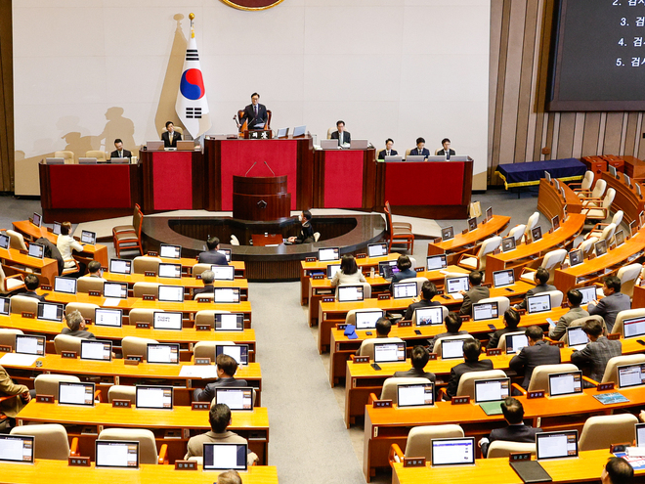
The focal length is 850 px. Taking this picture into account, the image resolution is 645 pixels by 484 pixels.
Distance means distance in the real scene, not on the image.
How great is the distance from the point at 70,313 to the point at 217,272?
306cm

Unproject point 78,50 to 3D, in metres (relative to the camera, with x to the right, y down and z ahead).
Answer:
(-4.86, -3.81, 16.62)

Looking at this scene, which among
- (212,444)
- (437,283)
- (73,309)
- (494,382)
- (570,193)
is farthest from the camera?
(570,193)

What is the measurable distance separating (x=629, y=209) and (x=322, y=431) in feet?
30.6

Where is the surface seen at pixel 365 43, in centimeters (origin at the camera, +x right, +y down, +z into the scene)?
(85, -401, 1738)

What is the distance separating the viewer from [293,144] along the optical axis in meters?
15.0

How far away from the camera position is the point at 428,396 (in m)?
6.87

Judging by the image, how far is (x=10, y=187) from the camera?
17.8 metres

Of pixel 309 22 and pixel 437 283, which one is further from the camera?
pixel 309 22

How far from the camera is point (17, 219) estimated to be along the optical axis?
52.6 feet

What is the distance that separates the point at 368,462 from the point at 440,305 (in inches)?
96.1

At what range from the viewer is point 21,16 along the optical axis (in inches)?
641

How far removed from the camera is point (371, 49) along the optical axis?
57.1 feet

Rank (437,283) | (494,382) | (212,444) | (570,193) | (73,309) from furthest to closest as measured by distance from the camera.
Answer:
(570,193)
(437,283)
(73,309)
(494,382)
(212,444)

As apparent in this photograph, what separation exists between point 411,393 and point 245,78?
11623mm

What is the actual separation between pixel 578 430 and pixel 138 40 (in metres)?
12.8

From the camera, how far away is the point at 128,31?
1673 cm

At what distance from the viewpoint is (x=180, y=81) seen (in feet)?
55.7

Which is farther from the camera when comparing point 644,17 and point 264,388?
point 644,17

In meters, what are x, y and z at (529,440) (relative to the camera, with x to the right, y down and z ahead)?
(1.43, 1.39, 6.05)

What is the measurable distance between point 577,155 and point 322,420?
12773 millimetres

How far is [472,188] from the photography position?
1813 cm

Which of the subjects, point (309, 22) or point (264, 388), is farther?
point (309, 22)
